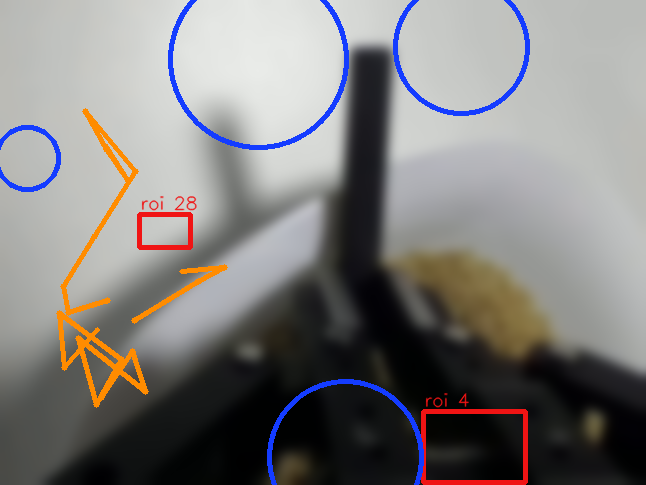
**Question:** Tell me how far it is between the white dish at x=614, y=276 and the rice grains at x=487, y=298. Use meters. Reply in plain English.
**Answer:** The vector from the white dish at x=614, y=276 to the rice grains at x=487, y=298 has a length of 0.047 m.

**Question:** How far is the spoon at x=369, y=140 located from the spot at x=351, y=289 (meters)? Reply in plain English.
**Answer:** A straight line from the spoon at x=369, y=140 to the spot at x=351, y=289 would be 0.035 m long.

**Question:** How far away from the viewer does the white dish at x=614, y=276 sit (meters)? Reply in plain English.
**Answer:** From the viewpoint of this photo, the white dish at x=614, y=276 is 0.229 m away.

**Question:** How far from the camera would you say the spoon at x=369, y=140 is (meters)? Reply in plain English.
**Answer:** Along the camera's viewing axis, the spoon at x=369, y=140 is 0.157 m out.

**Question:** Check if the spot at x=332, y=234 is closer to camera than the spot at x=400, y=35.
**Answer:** Yes

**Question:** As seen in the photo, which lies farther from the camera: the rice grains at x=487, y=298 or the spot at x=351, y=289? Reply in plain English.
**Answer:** Between the rice grains at x=487, y=298 and the spot at x=351, y=289, the one lying at greater depth is the rice grains at x=487, y=298.

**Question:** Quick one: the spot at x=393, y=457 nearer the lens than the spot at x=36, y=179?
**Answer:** Yes

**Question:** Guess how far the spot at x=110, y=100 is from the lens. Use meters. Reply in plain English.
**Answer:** The spot at x=110, y=100 sits 0.182 m from the camera.

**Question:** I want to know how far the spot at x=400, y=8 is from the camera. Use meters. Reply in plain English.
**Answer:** The camera sees the spot at x=400, y=8 at a depth of 0.222 m.

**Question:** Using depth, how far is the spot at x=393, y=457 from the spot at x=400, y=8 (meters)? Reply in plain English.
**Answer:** Taking depth into account, the spot at x=393, y=457 and the spot at x=400, y=8 are 0.169 m apart.

